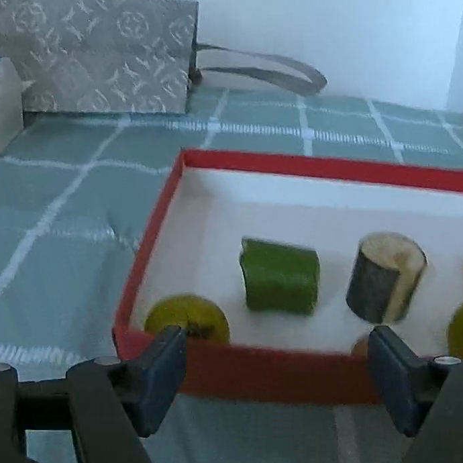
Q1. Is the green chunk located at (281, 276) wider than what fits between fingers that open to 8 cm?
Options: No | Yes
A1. No

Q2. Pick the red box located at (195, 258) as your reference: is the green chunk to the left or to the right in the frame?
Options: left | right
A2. right

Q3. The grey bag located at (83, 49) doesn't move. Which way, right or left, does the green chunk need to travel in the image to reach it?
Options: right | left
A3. left

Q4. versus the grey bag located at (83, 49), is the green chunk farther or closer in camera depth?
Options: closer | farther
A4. closer

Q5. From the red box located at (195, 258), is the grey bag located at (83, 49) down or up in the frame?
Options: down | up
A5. up

